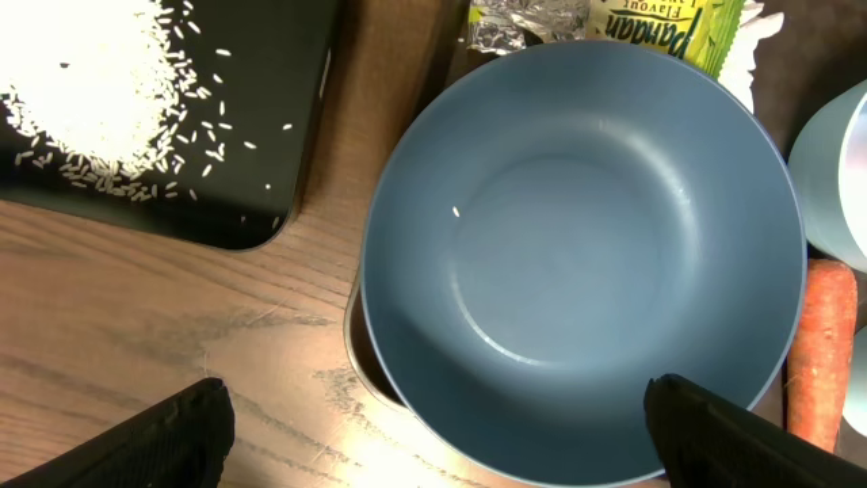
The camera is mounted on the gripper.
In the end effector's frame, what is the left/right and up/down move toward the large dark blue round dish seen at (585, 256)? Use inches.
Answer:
right by 3.3 inches / down by 1.6 inches
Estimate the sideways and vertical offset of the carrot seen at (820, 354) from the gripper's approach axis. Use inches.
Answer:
right by 7.9 inches / down by 3.1 inches
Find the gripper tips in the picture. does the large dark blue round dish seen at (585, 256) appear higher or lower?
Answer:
higher
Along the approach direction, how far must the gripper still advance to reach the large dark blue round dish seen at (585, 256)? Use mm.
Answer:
~144 millimetres
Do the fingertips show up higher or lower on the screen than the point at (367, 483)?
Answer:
higher
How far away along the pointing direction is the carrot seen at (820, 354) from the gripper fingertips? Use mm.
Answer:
~109 millimetres
